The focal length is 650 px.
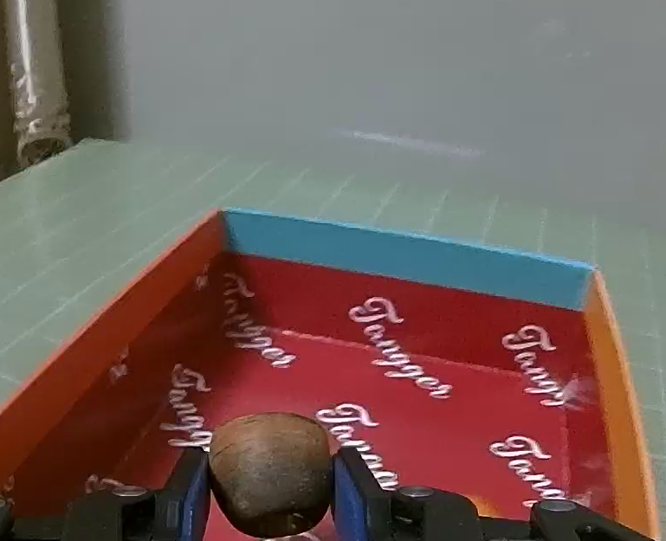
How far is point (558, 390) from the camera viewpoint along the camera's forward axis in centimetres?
26.6

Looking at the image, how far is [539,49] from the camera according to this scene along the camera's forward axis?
0.473 m

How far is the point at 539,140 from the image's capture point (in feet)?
1.645

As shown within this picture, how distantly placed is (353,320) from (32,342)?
0.495 ft

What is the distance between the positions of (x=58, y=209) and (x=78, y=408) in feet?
0.918

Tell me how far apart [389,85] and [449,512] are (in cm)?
47.9

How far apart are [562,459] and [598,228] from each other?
26.1 centimetres

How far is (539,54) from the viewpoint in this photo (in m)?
0.475

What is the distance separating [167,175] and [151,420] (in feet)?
0.988

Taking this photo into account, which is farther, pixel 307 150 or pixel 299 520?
pixel 307 150

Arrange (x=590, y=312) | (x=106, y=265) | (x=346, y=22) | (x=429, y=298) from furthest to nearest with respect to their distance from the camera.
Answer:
1. (x=346, y=22)
2. (x=106, y=265)
3. (x=429, y=298)
4. (x=590, y=312)

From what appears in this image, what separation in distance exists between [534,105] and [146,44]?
0.375 metres

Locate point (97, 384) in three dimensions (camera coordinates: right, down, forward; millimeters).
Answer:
(-76, 37, 198)

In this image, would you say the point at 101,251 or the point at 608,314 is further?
the point at 101,251

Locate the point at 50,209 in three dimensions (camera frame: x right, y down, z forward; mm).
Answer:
(-199, -45, 426)

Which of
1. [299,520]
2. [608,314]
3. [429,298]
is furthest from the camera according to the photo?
[429,298]

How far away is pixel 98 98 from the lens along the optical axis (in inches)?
25.37

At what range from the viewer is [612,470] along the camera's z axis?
0.173 metres

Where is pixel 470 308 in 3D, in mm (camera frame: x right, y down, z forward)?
(59, 16, 271)

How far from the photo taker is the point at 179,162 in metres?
0.530

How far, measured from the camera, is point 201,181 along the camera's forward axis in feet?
1.606

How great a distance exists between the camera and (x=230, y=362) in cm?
27.4
